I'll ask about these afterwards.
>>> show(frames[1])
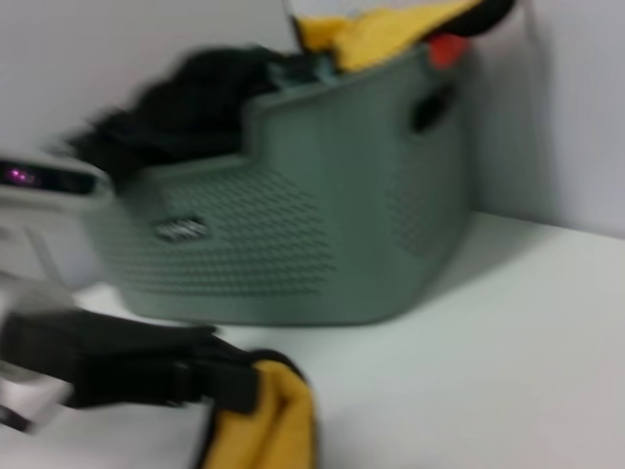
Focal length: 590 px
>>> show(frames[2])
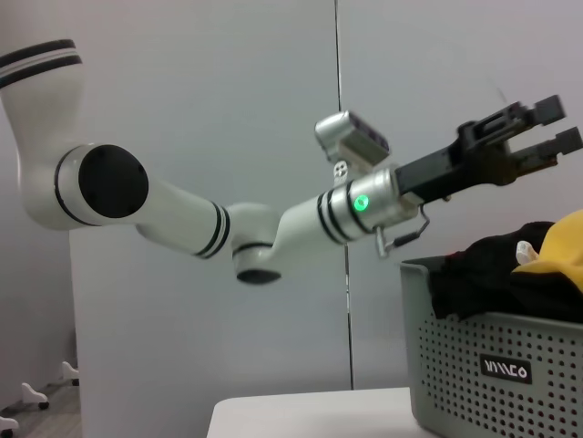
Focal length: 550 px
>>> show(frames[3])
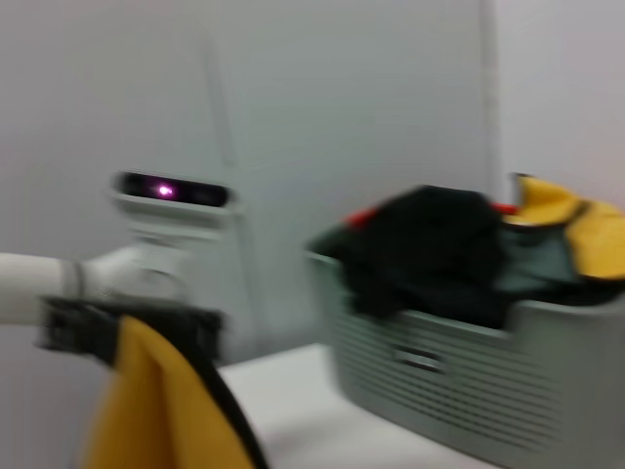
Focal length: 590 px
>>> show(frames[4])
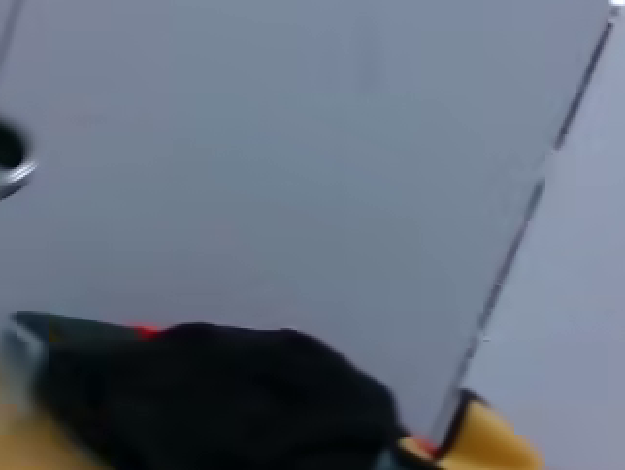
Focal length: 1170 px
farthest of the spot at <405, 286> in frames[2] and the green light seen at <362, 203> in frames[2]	spot at <405, 286> in frames[2]
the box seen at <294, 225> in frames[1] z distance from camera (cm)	45.8
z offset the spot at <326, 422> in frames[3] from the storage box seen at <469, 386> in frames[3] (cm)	13.1
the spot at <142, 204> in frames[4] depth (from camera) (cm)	85.7
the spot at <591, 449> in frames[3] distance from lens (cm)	56.3
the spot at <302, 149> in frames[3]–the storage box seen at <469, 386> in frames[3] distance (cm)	41.3
